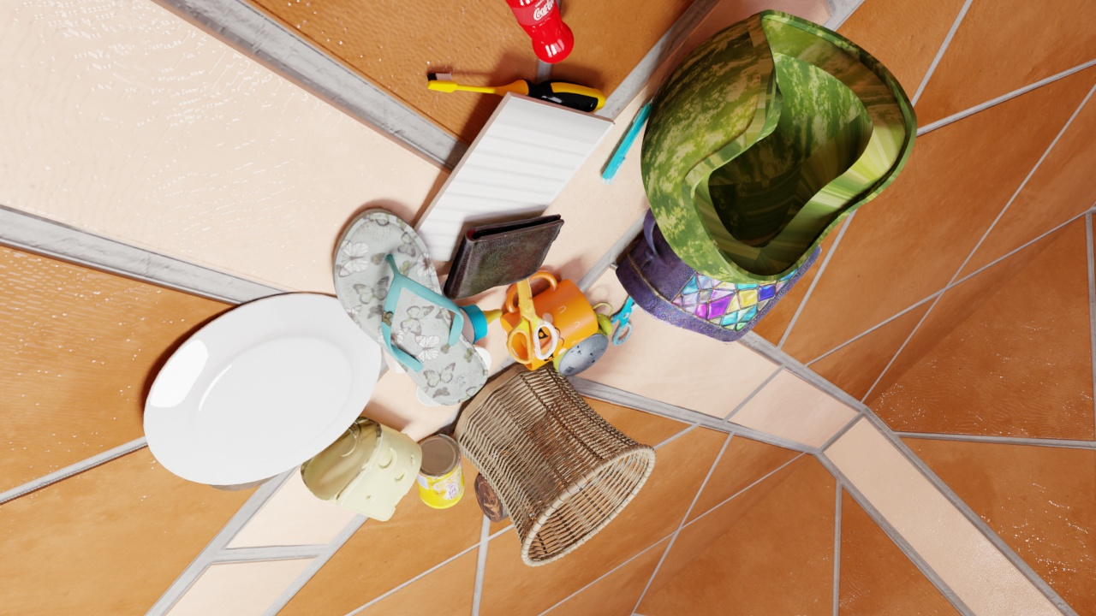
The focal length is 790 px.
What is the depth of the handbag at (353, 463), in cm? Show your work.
Edges: (306, 461), (400, 500)
Physical size ≈ 12.6 cm
Apparent size = √((400 - 306)² + (500 - 461)²) = 102 px
Distance = focal length · physical size / apparent size = 790 · 12.6 / 102 = 97.6 cm
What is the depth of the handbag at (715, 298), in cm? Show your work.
Edges: (616, 273), (820, 248)
Physical size ≈ 26.2 cm
Apparent size = √((820 - 616)² + (273 - 248)²) = 206 px
Distance = focal length · physical size / apparent size = 790 · 26.2 / 206 = 100.5 cm
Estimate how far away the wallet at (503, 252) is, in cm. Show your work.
Edges: (445, 295), (559, 215)
Physical size ≈ 14.9 cm
Apparent size = √((559 - 445)² + (295 - 215)²) = 139 px
Distance = focal length · physical size / apparent size = 790 · 14.9 / 139 = 84.7 cm
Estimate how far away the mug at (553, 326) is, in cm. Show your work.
Edges: (499, 320), (600, 321)
Physical size ≈ 12.4 cm
Apparent size = √((600 - 499)² + (321 - 320)²) = 101 px
Distance = focal length · physical size / apparent size = 790 · 12.4 / 101 = 97.0 cm
